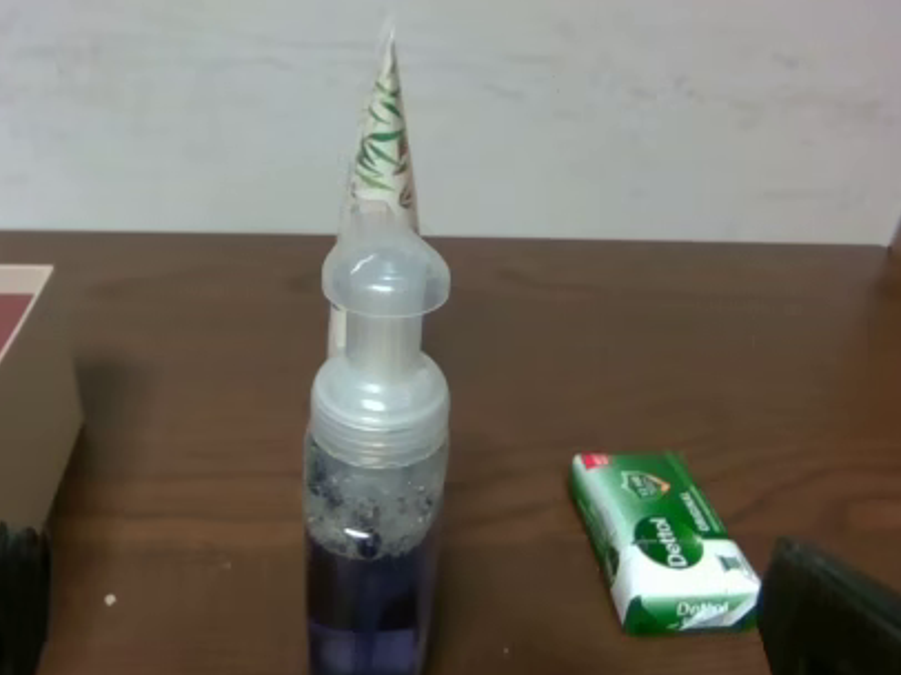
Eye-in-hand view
will need to grip the green soap pack, how wide is it
I need it in inches. Roughly is fine.
=> 2 inches.
The green soap pack, length end to end? I need it in inches. Roughly is fine.
=> 3 inches.
